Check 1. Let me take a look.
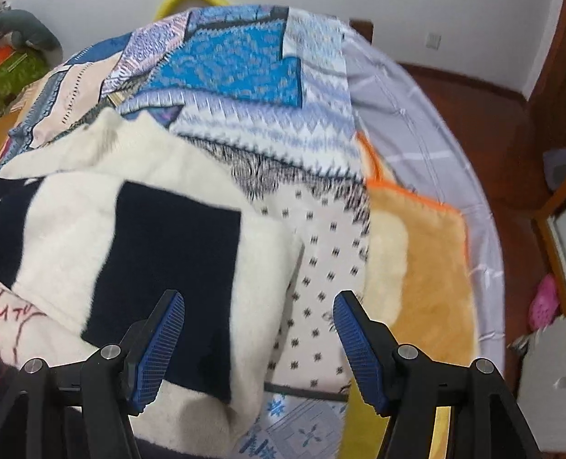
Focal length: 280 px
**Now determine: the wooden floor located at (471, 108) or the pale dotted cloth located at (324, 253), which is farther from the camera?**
The wooden floor.

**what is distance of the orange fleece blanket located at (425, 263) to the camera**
25.1 cm.

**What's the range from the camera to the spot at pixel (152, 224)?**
19.8 cm.

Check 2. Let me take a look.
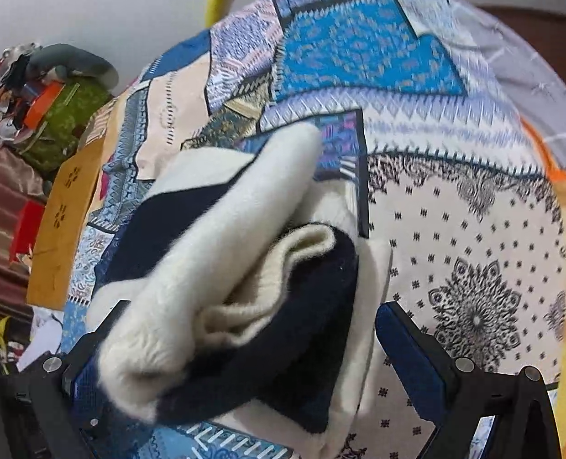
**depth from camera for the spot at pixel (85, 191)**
60.6 cm.

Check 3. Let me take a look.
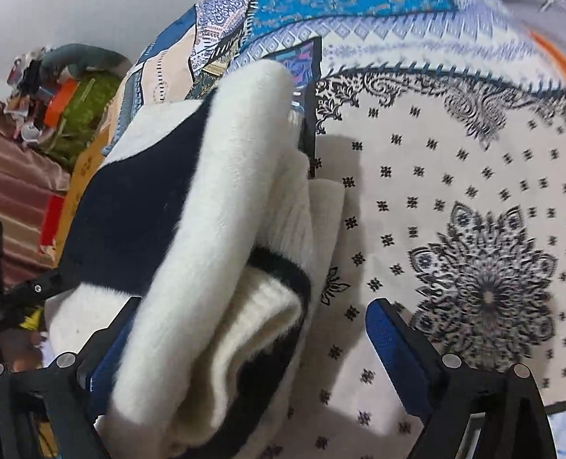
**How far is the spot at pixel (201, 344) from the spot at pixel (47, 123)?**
169.7 cm.

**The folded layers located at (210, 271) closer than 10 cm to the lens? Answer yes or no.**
Yes.

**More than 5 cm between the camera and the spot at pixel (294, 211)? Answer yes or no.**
Yes.

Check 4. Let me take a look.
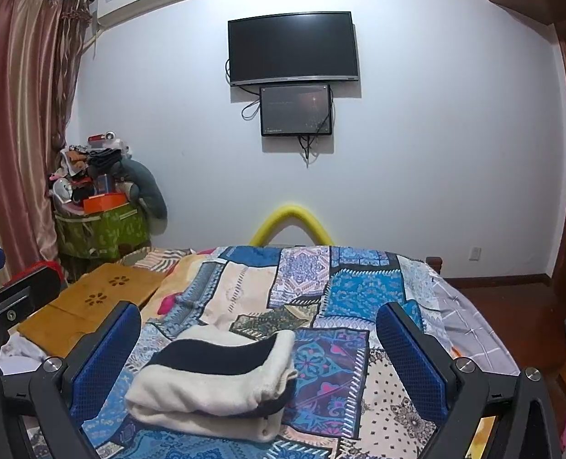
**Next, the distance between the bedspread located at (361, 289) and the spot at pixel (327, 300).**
12.3 cm.

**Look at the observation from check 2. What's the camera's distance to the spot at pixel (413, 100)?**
27.7 cm.

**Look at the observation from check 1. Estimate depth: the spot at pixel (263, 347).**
17.8 cm.

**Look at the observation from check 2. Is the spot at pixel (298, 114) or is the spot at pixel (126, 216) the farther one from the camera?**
The spot at pixel (126, 216).

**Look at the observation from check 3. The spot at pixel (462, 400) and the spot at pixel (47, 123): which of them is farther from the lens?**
The spot at pixel (47, 123).

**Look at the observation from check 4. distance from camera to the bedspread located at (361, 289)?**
75.7 cm.

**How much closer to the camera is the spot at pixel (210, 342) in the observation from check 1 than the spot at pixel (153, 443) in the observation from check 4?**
9.5 cm.

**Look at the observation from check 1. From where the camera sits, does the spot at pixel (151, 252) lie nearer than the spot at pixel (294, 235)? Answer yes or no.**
Yes.

